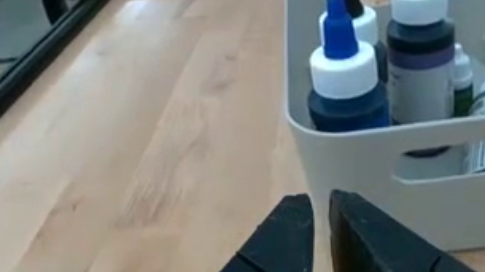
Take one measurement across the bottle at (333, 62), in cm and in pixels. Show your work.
Real size ~ 2.6 cm
Opposite edges: (311, 66), (374, 57)
Apparent size = sqrt((374 - 311)**2 + (66 - 57)**2) = 64 px
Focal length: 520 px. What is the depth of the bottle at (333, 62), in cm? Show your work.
Depth = focal length * real size / apparent size = 520 * 2.6 / 64 = 21.1 cm
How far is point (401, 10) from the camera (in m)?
0.255
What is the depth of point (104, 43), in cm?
55.2
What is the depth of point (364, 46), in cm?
21.5
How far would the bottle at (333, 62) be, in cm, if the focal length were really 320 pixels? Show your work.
Depth = focal length * real size / apparent size = 320 * 2.6 / 64 = 13.0 cm
